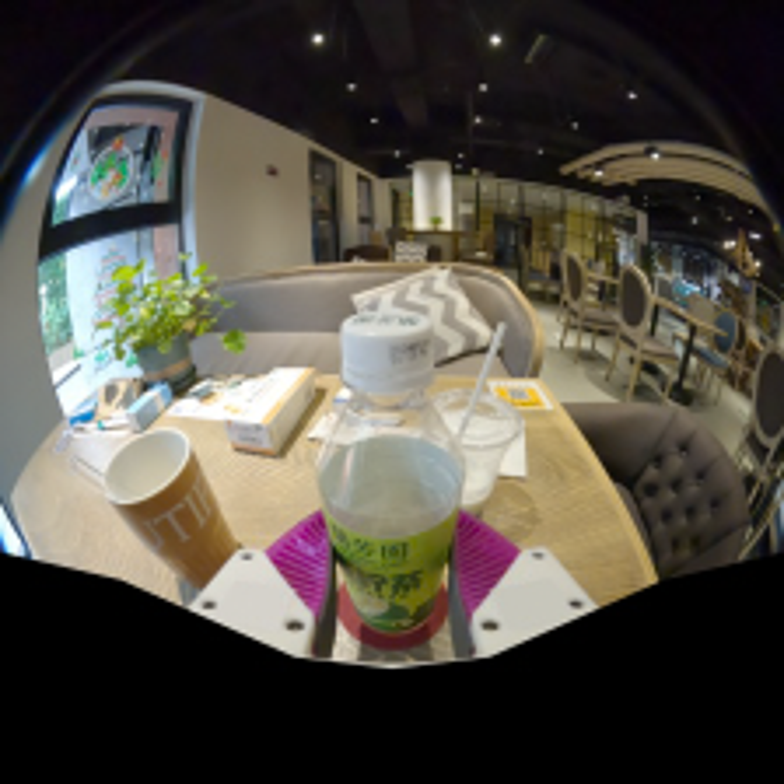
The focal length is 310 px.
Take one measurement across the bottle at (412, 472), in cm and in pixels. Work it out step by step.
Real span ≈ 4.7 cm
Endpoints: (320, 472), (463, 472)
Apparent span = 463 − 320 = 143 px
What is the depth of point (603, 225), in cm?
446.8
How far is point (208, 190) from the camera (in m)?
1.415
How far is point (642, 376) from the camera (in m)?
2.166
